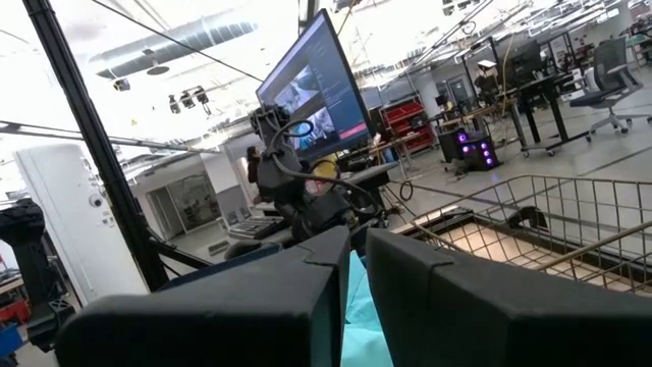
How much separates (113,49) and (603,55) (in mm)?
6486

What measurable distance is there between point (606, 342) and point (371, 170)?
4.212 ft

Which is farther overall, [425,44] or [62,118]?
[425,44]

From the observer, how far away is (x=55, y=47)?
679mm

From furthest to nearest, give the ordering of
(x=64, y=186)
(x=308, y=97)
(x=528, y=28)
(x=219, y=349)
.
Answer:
(x=528, y=28), (x=64, y=186), (x=308, y=97), (x=219, y=349)

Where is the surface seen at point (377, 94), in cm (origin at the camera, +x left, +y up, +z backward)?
(-85.7, 151.9, -551.6)

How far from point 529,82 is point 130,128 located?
229.82 inches

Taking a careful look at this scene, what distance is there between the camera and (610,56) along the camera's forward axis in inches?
165.92

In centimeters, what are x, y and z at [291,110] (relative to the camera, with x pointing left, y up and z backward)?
(14.9, 32.2, -142.8)

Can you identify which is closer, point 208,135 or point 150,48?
point 150,48

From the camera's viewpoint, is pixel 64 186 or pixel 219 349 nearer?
pixel 219 349

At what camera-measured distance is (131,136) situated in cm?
500.8

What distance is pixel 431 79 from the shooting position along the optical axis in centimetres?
552.9

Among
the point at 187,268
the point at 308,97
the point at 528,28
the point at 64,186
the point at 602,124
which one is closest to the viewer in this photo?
the point at 187,268

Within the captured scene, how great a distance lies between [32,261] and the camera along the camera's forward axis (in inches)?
30.91

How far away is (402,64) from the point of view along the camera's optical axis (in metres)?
5.39

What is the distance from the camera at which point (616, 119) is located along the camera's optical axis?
4052mm

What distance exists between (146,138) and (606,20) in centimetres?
702.1

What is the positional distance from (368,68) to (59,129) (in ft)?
14.07

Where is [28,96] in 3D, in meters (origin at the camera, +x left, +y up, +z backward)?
(3.336, 0.990, -3.643)

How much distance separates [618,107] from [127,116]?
7.09 m

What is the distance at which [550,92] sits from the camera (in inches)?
174.73

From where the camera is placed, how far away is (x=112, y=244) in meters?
3.71
